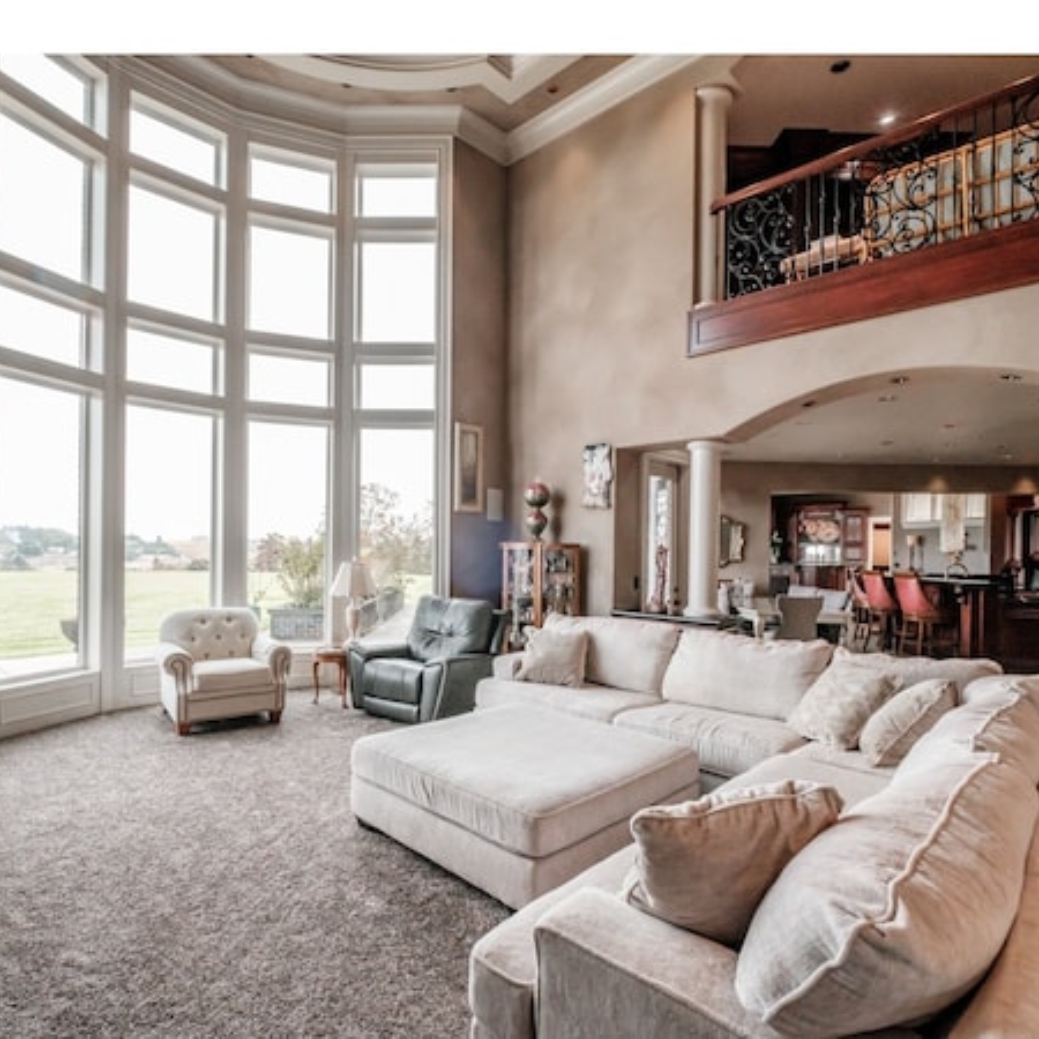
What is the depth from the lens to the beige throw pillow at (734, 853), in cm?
118.7
